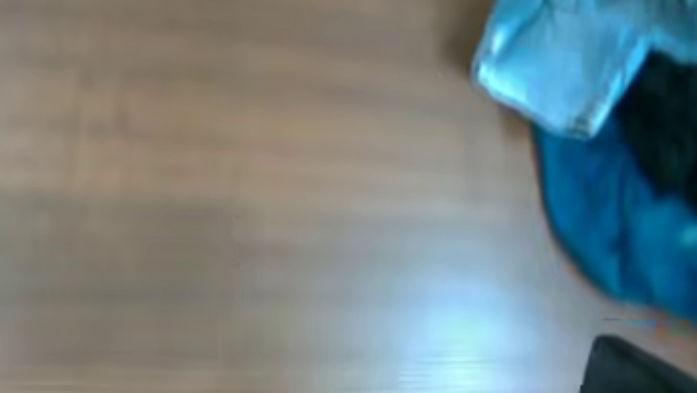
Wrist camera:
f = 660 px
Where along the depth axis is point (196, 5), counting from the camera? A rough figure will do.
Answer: around 56 centimeters
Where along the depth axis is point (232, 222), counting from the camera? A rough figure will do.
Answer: around 53 centimeters
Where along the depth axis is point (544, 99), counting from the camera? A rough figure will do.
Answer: around 68 centimeters
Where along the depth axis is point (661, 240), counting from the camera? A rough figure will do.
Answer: around 71 centimeters
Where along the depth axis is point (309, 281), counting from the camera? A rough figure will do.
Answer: around 55 centimeters
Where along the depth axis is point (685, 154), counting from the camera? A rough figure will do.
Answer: around 68 centimeters
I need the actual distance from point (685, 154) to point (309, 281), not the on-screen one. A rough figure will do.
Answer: around 40 centimeters
